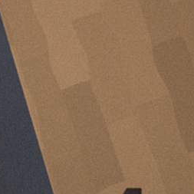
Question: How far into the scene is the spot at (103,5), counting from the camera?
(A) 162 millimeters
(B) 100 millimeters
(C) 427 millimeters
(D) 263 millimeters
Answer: D

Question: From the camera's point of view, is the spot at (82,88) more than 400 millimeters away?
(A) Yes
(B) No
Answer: B

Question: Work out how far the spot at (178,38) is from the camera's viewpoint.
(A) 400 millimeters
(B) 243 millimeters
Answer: B

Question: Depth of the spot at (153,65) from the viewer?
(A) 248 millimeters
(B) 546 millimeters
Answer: A

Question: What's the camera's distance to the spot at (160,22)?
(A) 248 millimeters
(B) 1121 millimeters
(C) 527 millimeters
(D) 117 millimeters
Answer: A

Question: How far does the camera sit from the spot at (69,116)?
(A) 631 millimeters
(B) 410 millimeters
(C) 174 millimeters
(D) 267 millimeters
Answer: D

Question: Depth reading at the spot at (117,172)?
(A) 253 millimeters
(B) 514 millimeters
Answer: A

